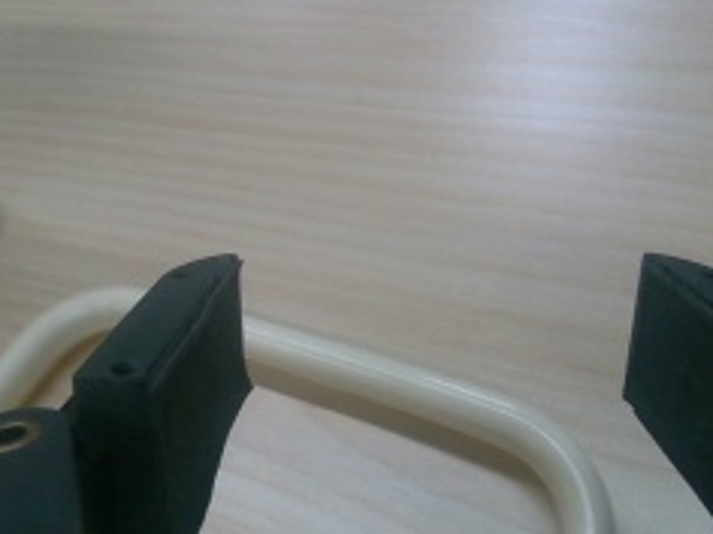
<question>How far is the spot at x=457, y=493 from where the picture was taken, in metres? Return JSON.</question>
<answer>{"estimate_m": 0.152}</answer>
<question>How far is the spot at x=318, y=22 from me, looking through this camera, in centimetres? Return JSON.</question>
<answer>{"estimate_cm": 28.0}</answer>
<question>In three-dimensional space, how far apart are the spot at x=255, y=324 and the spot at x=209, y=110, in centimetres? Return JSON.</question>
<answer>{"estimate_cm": 10.9}</answer>
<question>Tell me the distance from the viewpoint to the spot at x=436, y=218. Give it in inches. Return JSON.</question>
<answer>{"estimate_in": 7.9}</answer>
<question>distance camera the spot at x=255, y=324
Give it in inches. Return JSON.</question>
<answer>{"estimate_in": 7.2}</answer>
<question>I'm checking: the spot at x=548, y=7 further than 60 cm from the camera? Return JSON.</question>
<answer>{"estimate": false}</answer>
